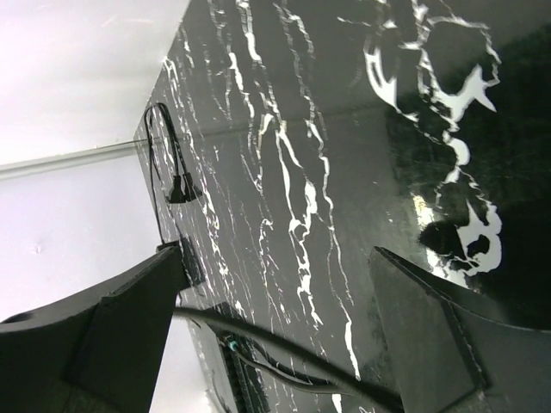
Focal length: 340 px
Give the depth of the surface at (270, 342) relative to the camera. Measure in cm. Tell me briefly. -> Somewhere near 35.6 cm.
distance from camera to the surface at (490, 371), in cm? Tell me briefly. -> Roughly 6.5 cm.
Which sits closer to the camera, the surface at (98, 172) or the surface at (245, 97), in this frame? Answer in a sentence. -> The surface at (245, 97) is in front.
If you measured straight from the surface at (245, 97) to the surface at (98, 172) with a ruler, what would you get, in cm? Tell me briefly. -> Estimated: 73.8 cm.
